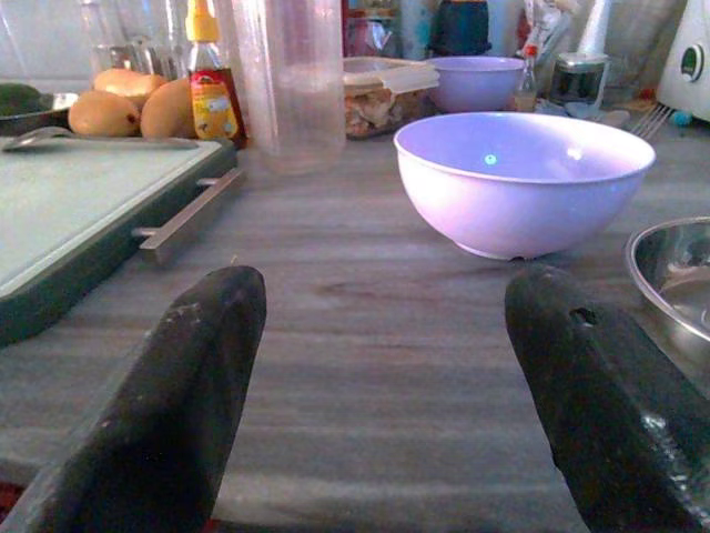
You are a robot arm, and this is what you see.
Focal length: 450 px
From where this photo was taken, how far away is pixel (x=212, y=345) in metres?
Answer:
Roughly 0.069 m.
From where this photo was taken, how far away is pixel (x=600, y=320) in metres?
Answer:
Roughly 0.074 m.
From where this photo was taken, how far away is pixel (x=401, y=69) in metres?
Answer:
Roughly 0.462 m.
